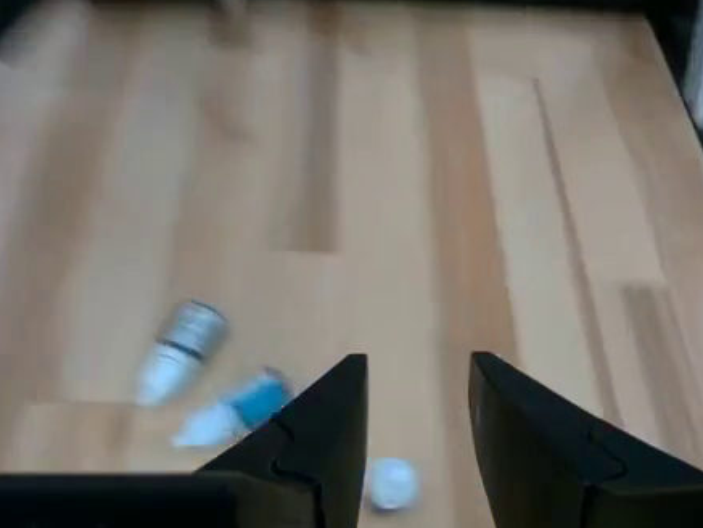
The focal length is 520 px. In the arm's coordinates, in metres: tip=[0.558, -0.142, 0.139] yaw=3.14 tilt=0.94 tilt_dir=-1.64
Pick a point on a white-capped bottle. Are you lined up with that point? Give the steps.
White-capped bottle: pixel (391, 480)
Going straight down, the gripper lands at: (384, 481)
Gap right in the picture ≈ 0.002 m
Gap up in the picture ≈ 0.001 m
Picture right, in the arm's axes = (cos(yaw), sin(yaw)) = (cos(3.14), sin(3.14)) = (-1.000, 0.002)
Picture up, in the arm's axes = (-sin(yaw), cos(yaw)) = (-0.002, -1.000)
Move = gap right * picture right + gap up * picture up = 0.002 * (-1.000, 0.002) + 0.001 * (-0.002, -1.000) = (-0.002, -0.001) m
Target = tip + move = (0.558, -0.142) + (-0.002, -0.001) = (0.556, -0.143) m
Distance to move = sqrt((-0.002)^2 + (-0.001)^2) = 0.002 m
Lined up (within 0.02 m)? 0.002 < 0.02, so yes
